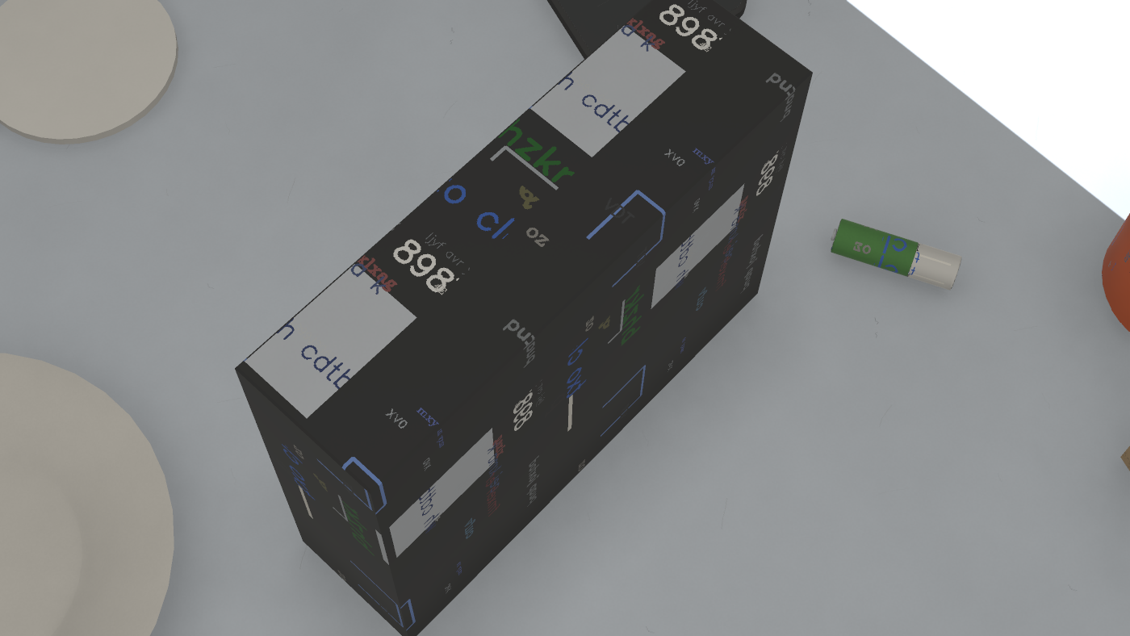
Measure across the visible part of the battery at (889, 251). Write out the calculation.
Physical span ~ 5.1 cm
Endpoints: (833, 234), (957, 273)
Span in pixels = sqrt((957 - 833)**2 + (273 - 234)**2) = 130 px
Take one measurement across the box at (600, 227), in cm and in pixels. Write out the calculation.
Physical span ~ 23.5 cm
Endpoints: (299, 529), (779, 48)
Span in pixels = sqrt((779 - 299)**2 + (529 - 48)**2) = 680 px
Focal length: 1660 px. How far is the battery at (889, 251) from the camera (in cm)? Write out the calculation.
Distance = focal length * physical span / span in pixels = 1660 * 5.1 / 130 = 65.1 cm
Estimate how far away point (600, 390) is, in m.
0.578
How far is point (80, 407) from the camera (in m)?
0.625
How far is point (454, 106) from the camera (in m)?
0.704
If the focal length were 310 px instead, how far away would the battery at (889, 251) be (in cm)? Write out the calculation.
Distance = focal length * physical span / span in pixels = 310 * 5.1 / 130 = 12.2 cm
